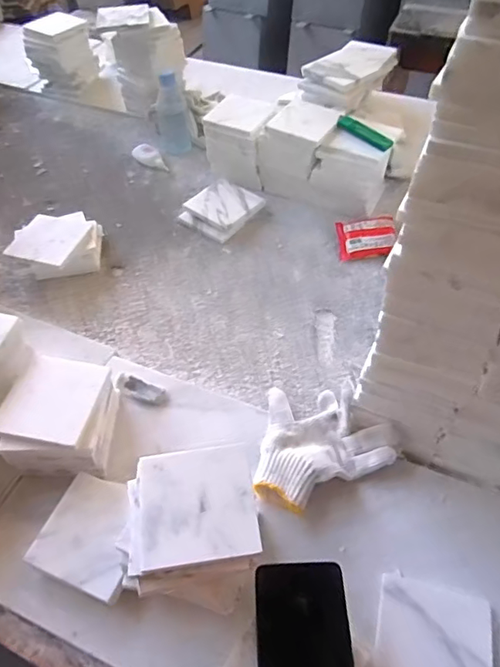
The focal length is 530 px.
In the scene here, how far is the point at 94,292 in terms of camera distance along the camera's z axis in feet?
2.69

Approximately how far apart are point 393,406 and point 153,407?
11.61 inches

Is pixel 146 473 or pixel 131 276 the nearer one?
pixel 146 473

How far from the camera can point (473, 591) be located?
535 millimetres

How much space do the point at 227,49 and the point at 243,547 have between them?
8.547 feet

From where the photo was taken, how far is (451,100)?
320mm

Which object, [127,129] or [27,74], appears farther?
[27,74]

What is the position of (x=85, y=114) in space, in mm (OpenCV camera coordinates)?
(-371, -493, 1164)

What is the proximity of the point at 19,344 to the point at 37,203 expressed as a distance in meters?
0.44

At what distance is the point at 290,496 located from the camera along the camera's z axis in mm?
575

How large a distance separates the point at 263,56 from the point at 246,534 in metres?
2.51

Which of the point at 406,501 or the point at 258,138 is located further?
the point at 258,138

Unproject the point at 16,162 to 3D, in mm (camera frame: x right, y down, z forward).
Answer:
(-479, -352, 1064)

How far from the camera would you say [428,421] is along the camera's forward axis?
0.58 m

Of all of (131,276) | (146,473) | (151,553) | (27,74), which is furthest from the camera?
(27,74)

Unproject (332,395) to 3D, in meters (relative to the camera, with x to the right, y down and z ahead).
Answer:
(0.105, 0.079, 0.678)

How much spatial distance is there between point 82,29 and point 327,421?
1.05m

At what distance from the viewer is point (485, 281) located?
1.366 feet

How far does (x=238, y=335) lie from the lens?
0.76 metres

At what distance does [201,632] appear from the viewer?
0.51 metres

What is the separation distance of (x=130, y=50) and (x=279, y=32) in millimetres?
1647

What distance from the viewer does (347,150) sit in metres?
0.84

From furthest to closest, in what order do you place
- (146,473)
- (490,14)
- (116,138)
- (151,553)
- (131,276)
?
(116,138) > (131,276) > (146,473) > (151,553) > (490,14)
